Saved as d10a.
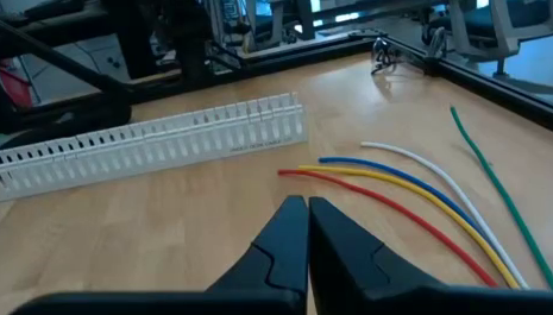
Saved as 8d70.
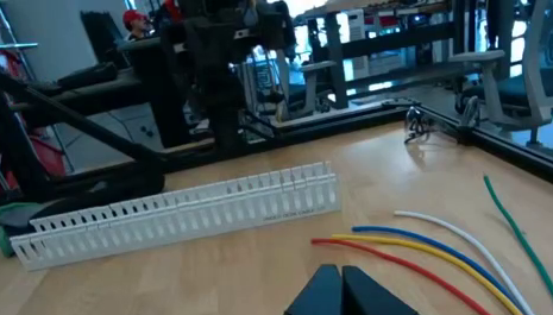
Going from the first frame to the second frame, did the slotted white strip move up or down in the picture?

Down

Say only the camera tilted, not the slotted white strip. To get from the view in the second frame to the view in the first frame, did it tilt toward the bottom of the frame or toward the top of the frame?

Toward the bottom of the frame

